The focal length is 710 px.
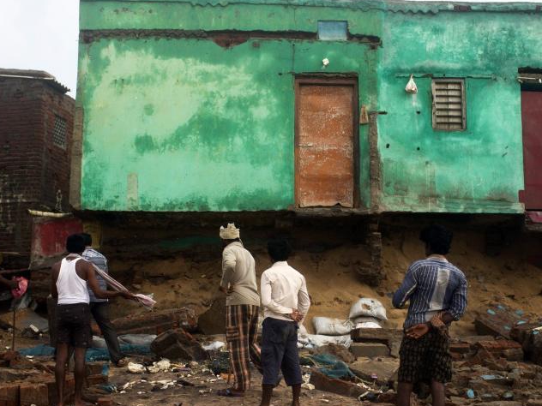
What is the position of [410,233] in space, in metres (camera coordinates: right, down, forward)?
(2.59, 0.57, 13.02)

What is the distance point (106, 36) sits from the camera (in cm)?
1261

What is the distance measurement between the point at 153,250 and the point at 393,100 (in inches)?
199

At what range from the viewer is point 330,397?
23.1 ft

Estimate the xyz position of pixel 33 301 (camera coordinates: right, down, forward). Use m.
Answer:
(-4.05, 1.69, 12.38)

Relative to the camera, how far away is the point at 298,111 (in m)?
12.5

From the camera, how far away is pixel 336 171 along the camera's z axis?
12.4 m

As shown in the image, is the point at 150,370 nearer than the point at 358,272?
Yes

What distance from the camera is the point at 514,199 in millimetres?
12329

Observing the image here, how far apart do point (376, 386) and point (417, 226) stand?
18.2 feet

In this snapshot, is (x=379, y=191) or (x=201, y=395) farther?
(x=379, y=191)

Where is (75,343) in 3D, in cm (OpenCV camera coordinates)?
(-167, 120, 619)

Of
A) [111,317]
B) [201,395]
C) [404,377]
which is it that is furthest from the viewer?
[111,317]

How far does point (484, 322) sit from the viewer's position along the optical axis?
412 inches

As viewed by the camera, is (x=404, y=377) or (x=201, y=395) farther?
(x=201, y=395)

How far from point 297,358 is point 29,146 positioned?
1171cm

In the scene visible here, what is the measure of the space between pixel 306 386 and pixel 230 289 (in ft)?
4.97

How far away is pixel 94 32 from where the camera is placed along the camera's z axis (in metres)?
12.6

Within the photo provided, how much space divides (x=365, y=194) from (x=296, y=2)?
3.61 metres

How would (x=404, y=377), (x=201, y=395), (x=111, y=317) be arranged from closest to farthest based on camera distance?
(x=404, y=377) < (x=201, y=395) < (x=111, y=317)

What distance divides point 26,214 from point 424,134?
8.94 m

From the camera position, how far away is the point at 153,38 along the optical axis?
12594 mm

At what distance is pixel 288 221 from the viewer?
41.2 ft
